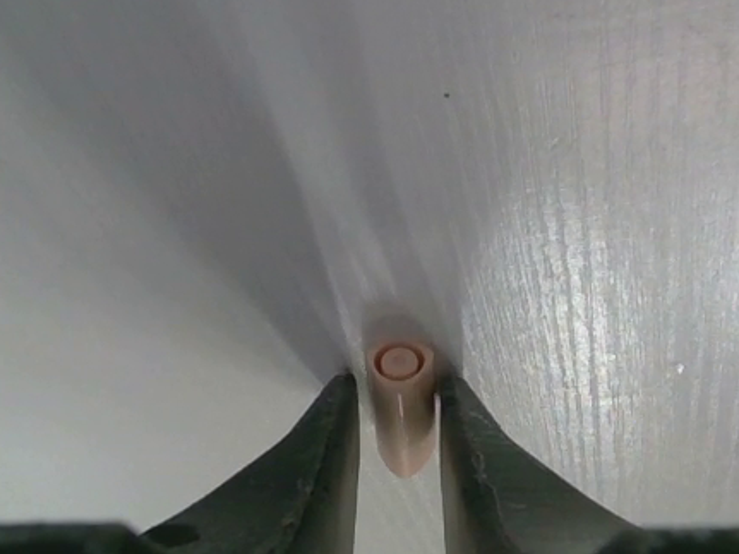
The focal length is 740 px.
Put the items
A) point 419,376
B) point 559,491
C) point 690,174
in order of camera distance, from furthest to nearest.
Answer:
point 419,376
point 690,174
point 559,491

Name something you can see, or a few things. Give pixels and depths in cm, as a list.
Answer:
- pinkish pen cap (403,422): 14.7 cm

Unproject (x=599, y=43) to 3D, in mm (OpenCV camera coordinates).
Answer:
(29, -30, 93)

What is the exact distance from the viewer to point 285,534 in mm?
72

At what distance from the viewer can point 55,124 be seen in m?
0.11

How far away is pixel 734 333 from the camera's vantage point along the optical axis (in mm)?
129

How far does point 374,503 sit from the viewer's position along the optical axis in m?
0.18

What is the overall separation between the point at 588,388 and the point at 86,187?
98mm

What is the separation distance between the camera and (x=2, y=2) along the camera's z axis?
0.314ft

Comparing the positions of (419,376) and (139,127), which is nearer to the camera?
(139,127)

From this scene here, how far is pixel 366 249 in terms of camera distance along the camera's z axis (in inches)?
4.77

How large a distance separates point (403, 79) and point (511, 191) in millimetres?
24

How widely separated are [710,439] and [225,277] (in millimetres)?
108

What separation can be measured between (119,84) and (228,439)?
90 millimetres

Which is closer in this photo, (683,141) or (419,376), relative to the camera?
(683,141)

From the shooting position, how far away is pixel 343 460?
0.324 feet

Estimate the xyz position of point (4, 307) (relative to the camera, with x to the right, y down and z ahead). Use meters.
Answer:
(-0.067, 0.006, 0.139)

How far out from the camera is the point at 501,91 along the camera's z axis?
99 millimetres
